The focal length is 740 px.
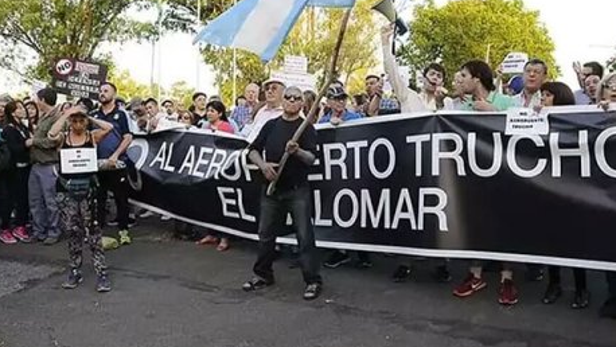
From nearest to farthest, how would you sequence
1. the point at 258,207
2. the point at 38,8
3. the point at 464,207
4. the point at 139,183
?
the point at 464,207 < the point at 258,207 < the point at 139,183 < the point at 38,8

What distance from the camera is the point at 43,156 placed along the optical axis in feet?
26.6

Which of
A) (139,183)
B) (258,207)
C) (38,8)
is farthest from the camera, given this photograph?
(38,8)

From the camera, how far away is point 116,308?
5.91 m

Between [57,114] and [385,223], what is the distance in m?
3.97

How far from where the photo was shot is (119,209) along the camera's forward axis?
8.51m

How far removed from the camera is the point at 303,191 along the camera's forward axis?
6.06m

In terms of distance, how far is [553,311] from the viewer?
18.1ft

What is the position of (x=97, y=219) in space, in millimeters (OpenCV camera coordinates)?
(-1936, 427, 6740)

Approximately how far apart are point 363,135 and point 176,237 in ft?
10.0

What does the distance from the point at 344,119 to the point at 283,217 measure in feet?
4.09

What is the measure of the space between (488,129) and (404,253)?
1250 millimetres

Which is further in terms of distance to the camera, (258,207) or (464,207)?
(258,207)

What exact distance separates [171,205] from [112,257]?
1.02 meters

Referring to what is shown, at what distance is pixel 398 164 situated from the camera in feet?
20.6

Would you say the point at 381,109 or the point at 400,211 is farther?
the point at 381,109

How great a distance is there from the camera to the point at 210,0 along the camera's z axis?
32.2m

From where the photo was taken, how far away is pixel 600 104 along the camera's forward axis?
211 inches

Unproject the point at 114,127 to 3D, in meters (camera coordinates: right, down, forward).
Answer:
(-2.16, -0.52, 8.18)

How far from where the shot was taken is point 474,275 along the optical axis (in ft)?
19.7

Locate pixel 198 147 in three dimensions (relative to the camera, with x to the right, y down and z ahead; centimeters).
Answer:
(-124, -30, 829)

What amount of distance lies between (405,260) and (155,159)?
11.6 ft

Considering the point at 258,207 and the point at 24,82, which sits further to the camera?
the point at 24,82
